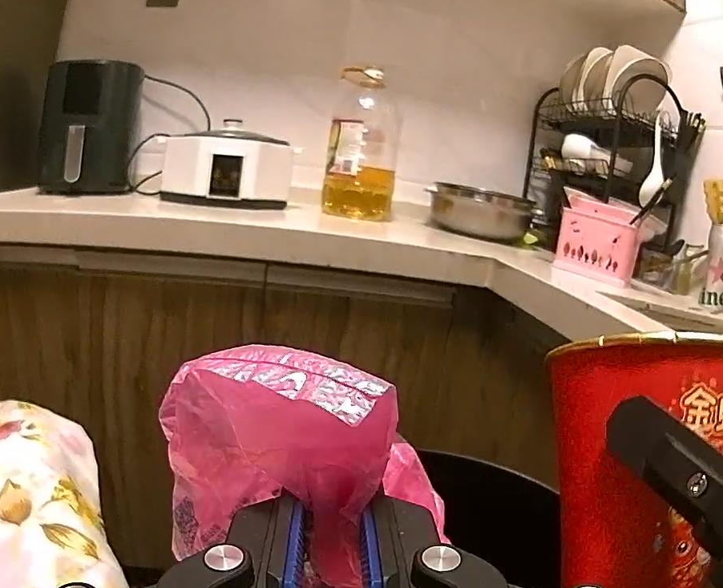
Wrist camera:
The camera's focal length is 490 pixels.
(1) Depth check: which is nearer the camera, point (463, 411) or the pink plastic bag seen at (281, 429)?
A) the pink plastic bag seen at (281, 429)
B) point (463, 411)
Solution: A
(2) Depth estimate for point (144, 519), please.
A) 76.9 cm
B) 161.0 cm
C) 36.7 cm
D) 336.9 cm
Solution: A
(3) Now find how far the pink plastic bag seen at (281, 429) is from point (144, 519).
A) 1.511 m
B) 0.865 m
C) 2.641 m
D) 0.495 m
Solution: B
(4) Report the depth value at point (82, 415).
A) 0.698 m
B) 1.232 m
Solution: A
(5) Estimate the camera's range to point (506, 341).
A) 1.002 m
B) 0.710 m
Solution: B
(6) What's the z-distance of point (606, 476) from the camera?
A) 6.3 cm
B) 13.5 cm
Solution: B
